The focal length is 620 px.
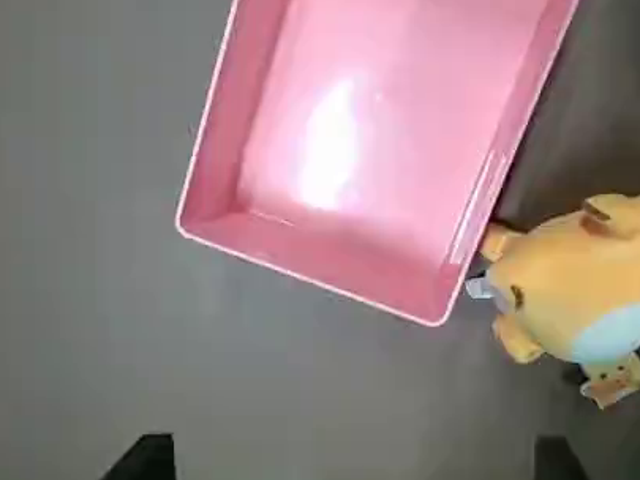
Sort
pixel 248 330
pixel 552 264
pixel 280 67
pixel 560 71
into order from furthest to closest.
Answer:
pixel 248 330 > pixel 280 67 > pixel 560 71 > pixel 552 264

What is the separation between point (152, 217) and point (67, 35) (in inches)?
7.33

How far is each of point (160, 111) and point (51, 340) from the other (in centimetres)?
28.3

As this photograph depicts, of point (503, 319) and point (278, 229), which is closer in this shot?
point (503, 319)

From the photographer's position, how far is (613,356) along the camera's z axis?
466 mm

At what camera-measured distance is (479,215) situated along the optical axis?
52.0 cm

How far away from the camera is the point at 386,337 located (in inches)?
24.48

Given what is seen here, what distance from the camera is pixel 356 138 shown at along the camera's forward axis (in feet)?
1.897

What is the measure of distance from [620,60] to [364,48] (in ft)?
0.749

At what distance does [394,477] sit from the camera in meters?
0.661

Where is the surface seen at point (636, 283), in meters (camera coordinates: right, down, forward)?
(0.241, 0.033, 0.442)

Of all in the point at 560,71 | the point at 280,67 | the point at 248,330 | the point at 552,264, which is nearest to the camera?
the point at 552,264

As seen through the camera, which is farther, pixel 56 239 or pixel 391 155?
pixel 56 239

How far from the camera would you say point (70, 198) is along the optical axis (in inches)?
25.52

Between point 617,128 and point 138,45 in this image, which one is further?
point 138,45

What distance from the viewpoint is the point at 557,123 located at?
0.539 metres

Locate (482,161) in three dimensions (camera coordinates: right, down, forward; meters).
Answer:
(0.152, -0.073, 0.560)

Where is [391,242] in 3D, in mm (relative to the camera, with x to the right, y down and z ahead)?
(70, 2, 596)

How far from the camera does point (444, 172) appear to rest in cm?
57.0

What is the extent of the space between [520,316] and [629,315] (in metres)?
0.083

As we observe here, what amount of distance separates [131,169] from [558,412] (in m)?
0.496

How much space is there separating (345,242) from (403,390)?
17.0 cm

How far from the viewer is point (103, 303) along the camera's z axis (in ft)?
2.206
